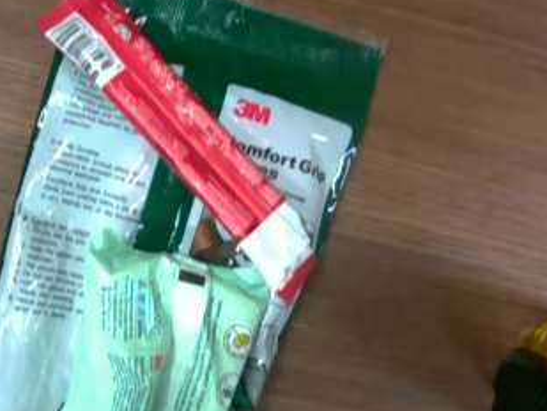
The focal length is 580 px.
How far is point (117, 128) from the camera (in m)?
0.242
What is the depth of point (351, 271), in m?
0.268
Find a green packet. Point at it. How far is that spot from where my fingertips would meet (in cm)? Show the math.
Where the fingertips would meet: pixel (191, 386), depth ≈ 9.5 cm
Green packet: pixel (172, 307), depth ≈ 22.0 cm
Forward = object depth - fingertip depth = 22.0 - 9.5 = 12.5 cm
Right of the fingertips ≈ -0.9 cm
Down from the fingertips ≈ 1.4 cm
Distance = √(forward² + right² + down²) = √(12.5² + (-0.9)² + 1.4²) = 12.6 cm
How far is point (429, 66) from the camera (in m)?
0.275
